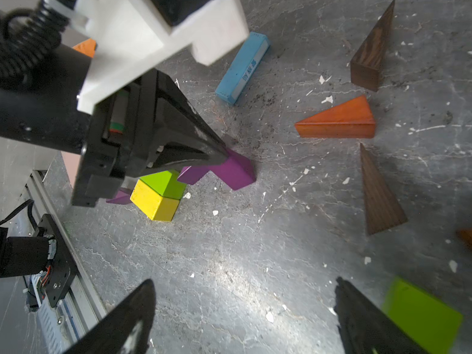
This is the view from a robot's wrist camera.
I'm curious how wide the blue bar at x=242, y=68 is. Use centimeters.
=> 3.2 cm.
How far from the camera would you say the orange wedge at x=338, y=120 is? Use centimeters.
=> 16.7 cm.
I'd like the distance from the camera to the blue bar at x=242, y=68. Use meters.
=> 0.254 m.
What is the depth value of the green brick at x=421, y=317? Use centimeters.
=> 11.8 cm.
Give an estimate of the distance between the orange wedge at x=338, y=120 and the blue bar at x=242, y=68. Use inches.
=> 5.7 in.
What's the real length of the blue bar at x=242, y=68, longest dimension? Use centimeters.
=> 9.0 cm.
